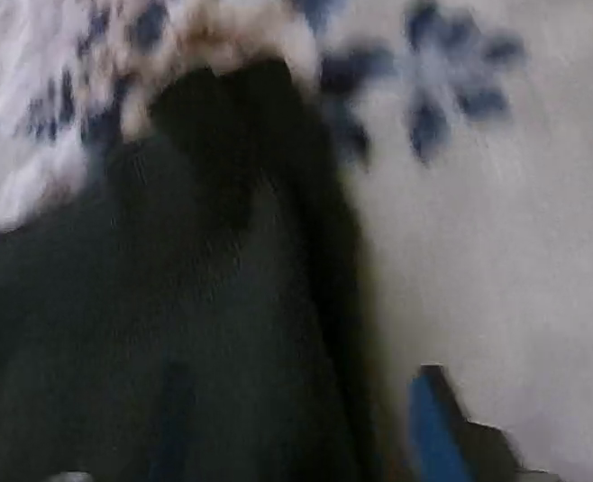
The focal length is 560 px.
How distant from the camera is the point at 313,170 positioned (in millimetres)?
170

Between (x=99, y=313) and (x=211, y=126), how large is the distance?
0.243ft

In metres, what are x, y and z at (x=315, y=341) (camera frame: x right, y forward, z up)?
(0.005, 0.148, -0.027)

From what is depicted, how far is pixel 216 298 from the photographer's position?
161 mm

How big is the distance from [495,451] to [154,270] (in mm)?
124

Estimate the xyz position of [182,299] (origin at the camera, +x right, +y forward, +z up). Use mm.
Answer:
(-35, 167, -18)

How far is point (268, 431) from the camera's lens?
142mm

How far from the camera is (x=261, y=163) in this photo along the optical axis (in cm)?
16.9

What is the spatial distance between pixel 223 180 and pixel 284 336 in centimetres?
5.3

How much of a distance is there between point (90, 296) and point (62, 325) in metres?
0.017

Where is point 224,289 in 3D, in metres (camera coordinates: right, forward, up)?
(-0.021, 0.161, -0.014)

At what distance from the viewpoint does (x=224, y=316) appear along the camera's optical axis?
15.8 cm

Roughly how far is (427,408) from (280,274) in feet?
0.216

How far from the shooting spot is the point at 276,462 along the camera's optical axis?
0.139m

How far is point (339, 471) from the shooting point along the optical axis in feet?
0.446

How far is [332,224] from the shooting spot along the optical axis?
166 mm

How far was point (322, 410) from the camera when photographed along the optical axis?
5.51 inches
